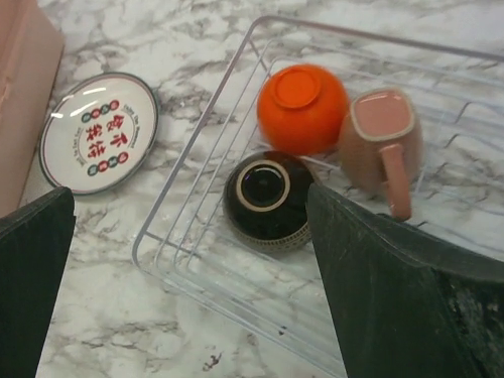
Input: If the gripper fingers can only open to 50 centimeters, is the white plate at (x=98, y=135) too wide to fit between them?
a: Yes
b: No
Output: b
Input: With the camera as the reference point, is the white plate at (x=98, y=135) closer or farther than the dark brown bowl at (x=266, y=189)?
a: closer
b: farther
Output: b
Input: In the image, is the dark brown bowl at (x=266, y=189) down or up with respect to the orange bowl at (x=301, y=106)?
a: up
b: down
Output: b
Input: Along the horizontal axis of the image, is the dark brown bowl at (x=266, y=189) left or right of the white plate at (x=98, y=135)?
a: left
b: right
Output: b
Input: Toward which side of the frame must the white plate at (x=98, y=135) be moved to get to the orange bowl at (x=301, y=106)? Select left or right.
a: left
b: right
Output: b
